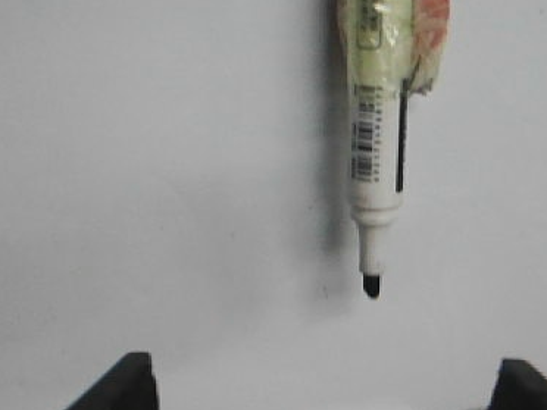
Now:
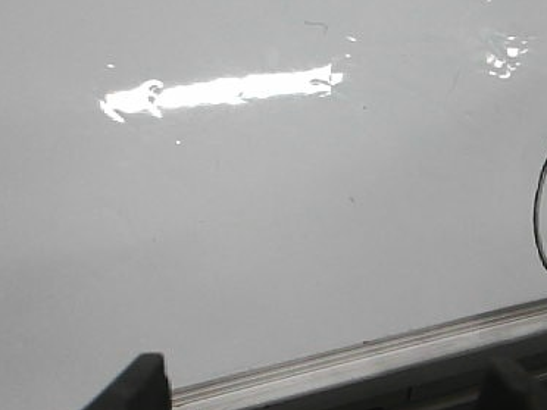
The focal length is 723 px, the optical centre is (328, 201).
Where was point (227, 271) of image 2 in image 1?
[344, 288]
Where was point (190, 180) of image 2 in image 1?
[298, 141]
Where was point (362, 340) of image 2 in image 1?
hidden
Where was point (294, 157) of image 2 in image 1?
[476, 111]
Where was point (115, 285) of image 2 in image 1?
[166, 305]
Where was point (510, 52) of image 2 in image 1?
out of view
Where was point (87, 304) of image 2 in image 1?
[120, 332]
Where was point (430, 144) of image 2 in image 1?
out of view
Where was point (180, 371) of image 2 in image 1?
out of view
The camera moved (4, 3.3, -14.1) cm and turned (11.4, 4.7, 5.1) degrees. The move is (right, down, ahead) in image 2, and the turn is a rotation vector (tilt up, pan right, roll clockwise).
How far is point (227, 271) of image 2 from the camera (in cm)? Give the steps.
Match in image 1: (344, 288)
Lens distortion: small
Without the rotation = (344, 288) rotated by (-11.4, -4.7, -5.1) degrees = (299, 440)
Shift in y = 440 - 271 = 169 px
Pixels from centre = 440 - 201 = 239 px
Depth = (focal length * move down - pixels from centre * move ahead) / shift = (723 * 3.3 - 239 * (-14.1)) / 169 = (2385.9 - (-3369.9)) / 169 = 5755.8 / 169 = 34.1 cm
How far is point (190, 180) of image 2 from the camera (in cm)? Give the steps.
Match in image 1: (298, 141)
Lens distortion: small
Without the rotation = (298, 141) rotated by (-11.4, -4.7, -5.1) degrees = (239, 291)
Shift in y = 291 - 180 = 111 px
Pixels from centre = 291 - 201 = 90 px
Depth = (focal length * move down - pixels from centre * move ahead) / shift = (723 * 3.3 - 90 * (-14.1)) / 111 = (2385.9 - (-1269)) / 111 = 3654.9 / 111 = 32.9 cm
